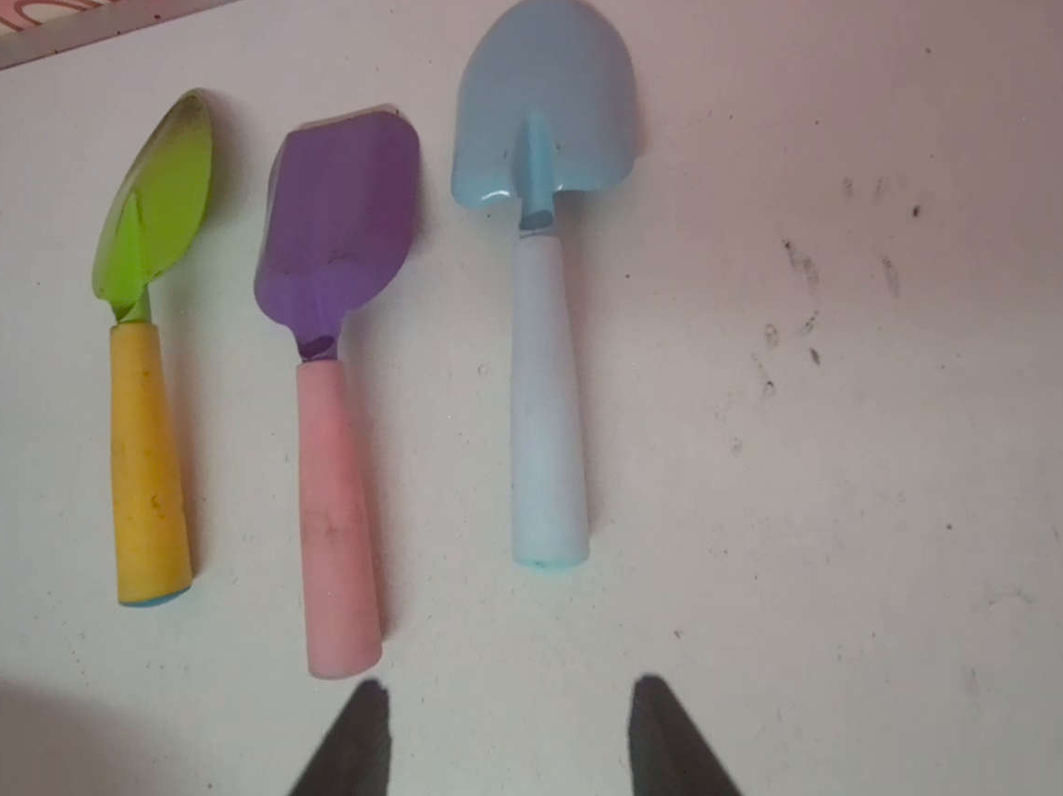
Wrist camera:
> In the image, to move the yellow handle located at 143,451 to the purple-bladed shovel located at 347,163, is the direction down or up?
up
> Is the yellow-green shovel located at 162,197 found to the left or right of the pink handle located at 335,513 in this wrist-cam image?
left
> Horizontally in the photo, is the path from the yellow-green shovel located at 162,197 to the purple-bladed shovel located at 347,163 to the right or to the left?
right
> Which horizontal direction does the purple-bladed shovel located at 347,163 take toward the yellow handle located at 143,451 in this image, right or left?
left
